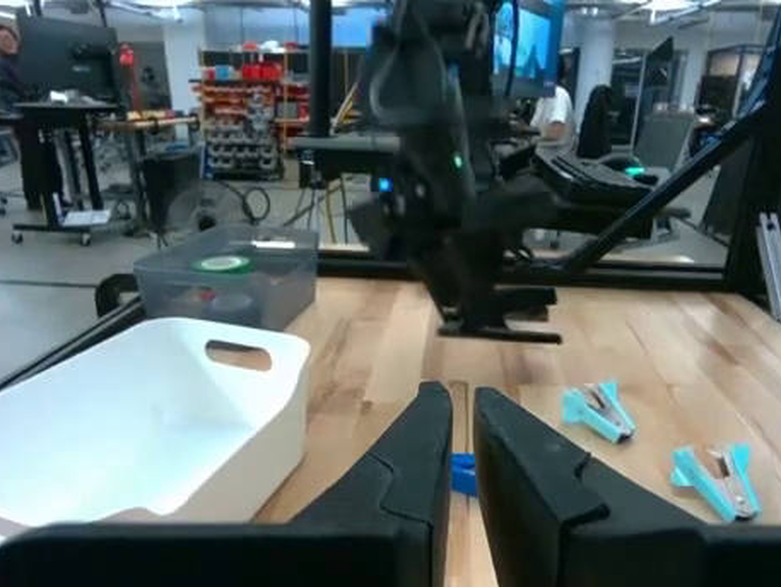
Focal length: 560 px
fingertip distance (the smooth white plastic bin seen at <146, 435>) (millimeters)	345
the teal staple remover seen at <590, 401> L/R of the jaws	right
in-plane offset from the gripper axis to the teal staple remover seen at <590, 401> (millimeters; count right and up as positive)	(141, -175)
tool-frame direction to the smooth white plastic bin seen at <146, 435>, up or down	down
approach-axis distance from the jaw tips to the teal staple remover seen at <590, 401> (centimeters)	32.1
